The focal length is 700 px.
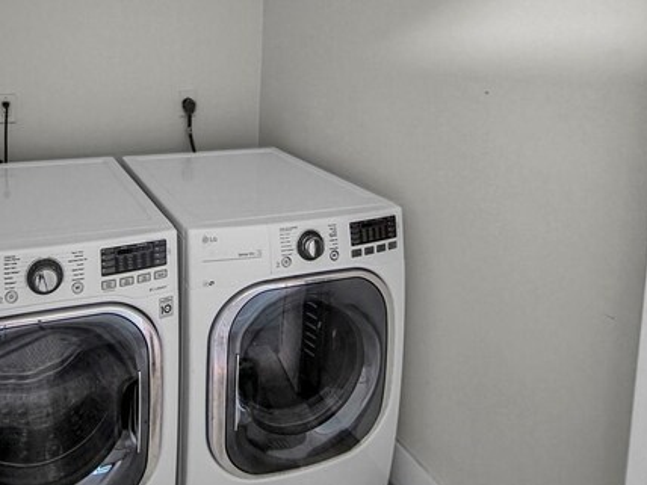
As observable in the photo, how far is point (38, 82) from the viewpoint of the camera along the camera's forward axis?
2424 millimetres

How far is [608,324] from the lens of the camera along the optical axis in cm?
144

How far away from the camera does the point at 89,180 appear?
6.88 feet

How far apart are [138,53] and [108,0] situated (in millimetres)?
214

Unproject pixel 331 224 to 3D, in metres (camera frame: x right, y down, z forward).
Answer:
(0.02, -0.05, 1.81)

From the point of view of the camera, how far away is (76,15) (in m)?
2.43

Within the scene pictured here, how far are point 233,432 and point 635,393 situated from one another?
0.96 metres

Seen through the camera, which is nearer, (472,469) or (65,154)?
(472,469)

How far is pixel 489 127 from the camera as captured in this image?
5.54 feet

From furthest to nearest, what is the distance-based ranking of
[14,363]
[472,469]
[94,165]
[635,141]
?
1. [94,165]
2. [472,469]
3. [14,363]
4. [635,141]

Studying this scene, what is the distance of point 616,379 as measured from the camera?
56.6 inches

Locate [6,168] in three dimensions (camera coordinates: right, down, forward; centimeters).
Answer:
(-103, -24, 220)

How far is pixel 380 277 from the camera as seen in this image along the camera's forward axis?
1893 mm

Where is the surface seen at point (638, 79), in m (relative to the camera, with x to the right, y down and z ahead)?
(0.58, -0.30, 1.31)

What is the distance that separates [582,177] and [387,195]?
72 cm

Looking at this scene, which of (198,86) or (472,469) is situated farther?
(198,86)

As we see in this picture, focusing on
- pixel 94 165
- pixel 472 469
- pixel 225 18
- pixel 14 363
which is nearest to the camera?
pixel 14 363

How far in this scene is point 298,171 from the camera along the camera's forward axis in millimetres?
2301

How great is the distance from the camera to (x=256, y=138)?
290 centimetres

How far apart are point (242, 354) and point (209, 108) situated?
1.30 m

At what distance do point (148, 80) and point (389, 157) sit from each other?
1.08 metres

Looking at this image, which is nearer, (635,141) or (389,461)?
(635,141)

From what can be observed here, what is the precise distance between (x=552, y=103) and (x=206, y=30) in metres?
1.60
